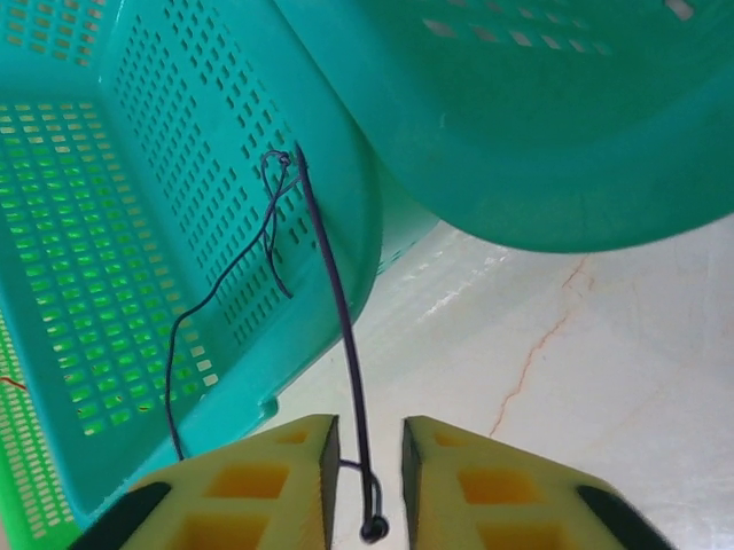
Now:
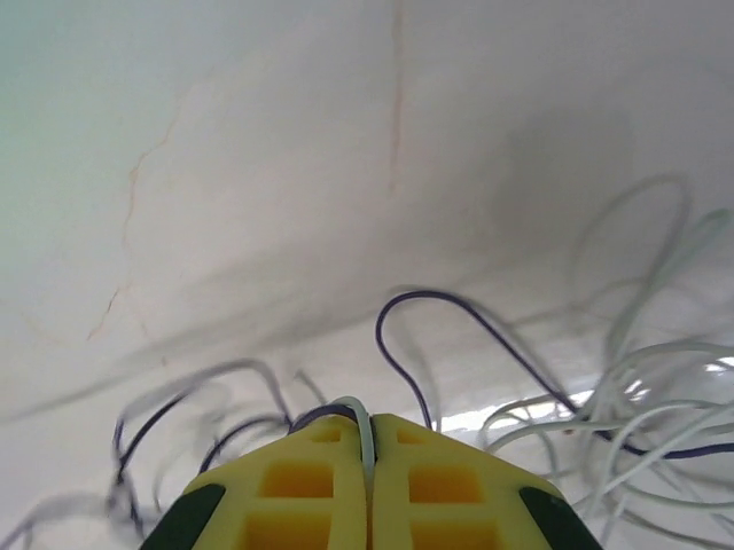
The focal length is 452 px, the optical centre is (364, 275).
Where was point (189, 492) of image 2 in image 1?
on the gripper
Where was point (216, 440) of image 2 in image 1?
out of view
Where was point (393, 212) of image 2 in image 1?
out of view
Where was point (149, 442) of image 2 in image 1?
out of view
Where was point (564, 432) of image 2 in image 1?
out of view
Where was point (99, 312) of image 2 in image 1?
out of view
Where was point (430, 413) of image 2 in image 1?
out of view
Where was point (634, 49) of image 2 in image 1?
out of view
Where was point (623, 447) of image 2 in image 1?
out of view
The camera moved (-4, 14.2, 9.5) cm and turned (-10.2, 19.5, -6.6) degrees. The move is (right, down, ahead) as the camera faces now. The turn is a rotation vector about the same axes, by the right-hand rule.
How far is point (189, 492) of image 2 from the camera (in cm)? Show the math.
Match in image 1: it moves with the camera, so can't triangulate
Estimated depth ≈ 6.2 cm
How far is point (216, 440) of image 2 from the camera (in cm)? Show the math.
Match in image 1: out of view, so can't triangulate
Estimated depth ≈ 18.5 cm
